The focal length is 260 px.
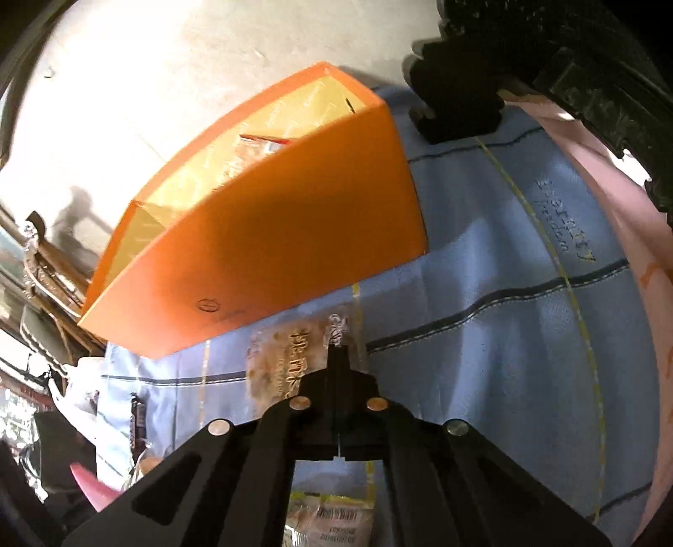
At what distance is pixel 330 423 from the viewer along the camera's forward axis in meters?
0.08

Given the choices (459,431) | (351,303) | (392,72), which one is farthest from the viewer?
(392,72)

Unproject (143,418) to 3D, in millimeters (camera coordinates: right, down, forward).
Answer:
(-221, 153, 203)

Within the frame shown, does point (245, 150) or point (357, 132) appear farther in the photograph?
point (245, 150)

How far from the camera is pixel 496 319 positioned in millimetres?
130

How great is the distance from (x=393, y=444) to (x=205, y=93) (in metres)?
0.42

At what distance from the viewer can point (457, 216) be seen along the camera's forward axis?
177mm

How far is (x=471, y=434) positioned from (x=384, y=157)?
0.390ft

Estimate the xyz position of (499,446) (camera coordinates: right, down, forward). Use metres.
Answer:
(0.084, 0.084, 0.095)

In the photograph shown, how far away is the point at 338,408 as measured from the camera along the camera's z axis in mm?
81

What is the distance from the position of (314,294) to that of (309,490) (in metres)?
0.14

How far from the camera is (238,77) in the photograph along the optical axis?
245 mm

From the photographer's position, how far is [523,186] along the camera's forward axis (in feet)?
0.53

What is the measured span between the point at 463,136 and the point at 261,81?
262 millimetres

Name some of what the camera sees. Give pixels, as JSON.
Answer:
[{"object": "clear-wrapped walnut cookie", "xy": [290, 358]}, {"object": "open orange cardboard box", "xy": [274, 244]}]

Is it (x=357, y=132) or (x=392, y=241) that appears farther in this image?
(x=392, y=241)

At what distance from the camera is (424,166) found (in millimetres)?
220

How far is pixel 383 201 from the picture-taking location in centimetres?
13.2
